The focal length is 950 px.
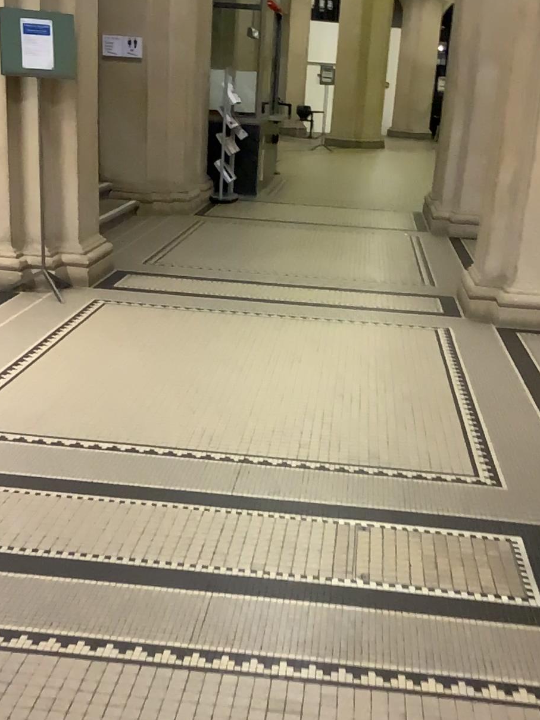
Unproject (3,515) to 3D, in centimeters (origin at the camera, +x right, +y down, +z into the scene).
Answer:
(-93, 54, 331)

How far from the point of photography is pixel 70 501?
3.45 m

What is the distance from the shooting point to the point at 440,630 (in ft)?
9.09

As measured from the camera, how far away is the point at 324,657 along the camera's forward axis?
258cm

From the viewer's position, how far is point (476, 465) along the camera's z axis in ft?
13.1

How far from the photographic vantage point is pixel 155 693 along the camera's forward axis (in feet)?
7.82

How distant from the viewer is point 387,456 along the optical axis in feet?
13.2

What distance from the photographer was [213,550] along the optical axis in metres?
3.16

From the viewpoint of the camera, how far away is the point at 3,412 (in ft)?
14.0

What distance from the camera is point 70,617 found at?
271 cm

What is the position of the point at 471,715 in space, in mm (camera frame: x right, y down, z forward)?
(513, 904, 2379)

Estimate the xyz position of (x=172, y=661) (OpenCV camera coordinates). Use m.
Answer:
(-0.26, 0.81, 2.51)
